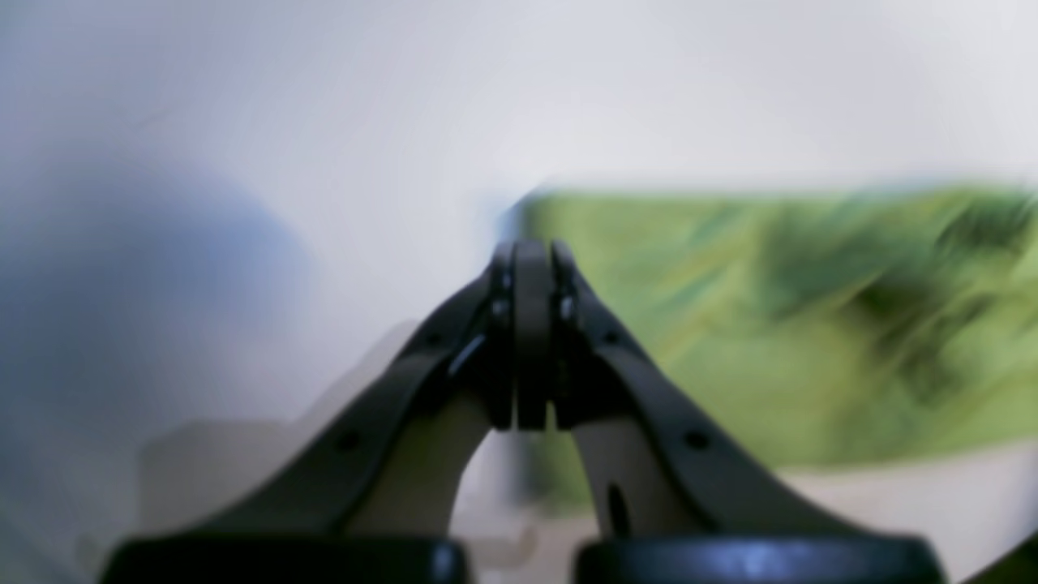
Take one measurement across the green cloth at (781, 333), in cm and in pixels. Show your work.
True span ≈ 13.6 cm
Opposite edges: (779, 196), (784, 467)
Span in the image = √((784 − 779)² + (467 − 196)²) = 271 px
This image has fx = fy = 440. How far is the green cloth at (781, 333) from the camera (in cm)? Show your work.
Depth = focal length × true span / span in the image = 440 × 13.6 / 271 = 22.1 cm
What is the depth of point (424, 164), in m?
0.188
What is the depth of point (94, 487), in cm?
16.1
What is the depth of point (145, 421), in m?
0.166
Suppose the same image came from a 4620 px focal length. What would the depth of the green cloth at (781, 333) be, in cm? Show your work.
Depth = focal length × true span / span in the image = 4620 × 13.6 / 271 = 231.9 cm
